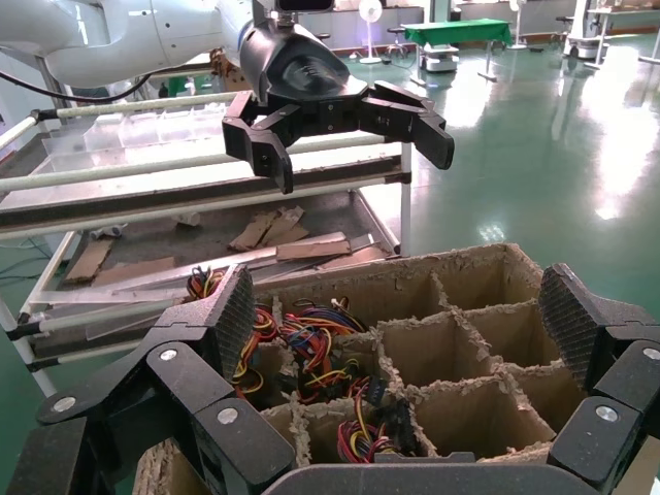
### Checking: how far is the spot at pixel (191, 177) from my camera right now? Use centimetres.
About 116.7cm

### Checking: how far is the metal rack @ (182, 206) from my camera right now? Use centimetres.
About 112.5cm

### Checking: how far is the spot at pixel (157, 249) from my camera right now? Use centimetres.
About 164.9cm

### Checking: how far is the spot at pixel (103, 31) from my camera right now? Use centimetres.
About 53.4cm

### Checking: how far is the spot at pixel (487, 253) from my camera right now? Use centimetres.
About 52.4cm

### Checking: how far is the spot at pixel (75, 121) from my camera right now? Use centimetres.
About 161.0cm

